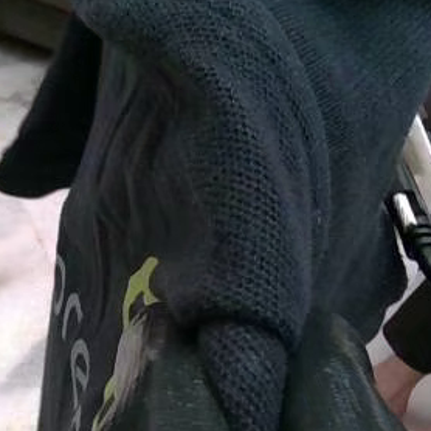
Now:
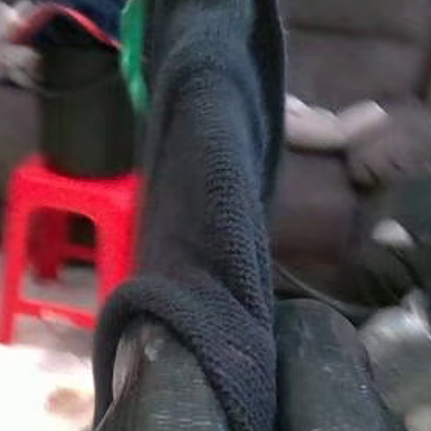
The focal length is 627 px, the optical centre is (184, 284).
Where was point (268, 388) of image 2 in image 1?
on the gripper
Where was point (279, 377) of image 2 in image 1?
on the gripper
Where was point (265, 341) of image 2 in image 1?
on the gripper
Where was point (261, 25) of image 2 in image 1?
moved
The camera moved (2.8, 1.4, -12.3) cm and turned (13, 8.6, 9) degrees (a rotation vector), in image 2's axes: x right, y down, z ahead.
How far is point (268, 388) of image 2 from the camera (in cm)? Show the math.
Match in image 1: it moves with the camera, so can't triangulate
Depth ≈ 6.7 cm
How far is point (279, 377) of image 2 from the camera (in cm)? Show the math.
Match in image 1: it moves with the camera, so can't triangulate
Depth ≈ 7.1 cm
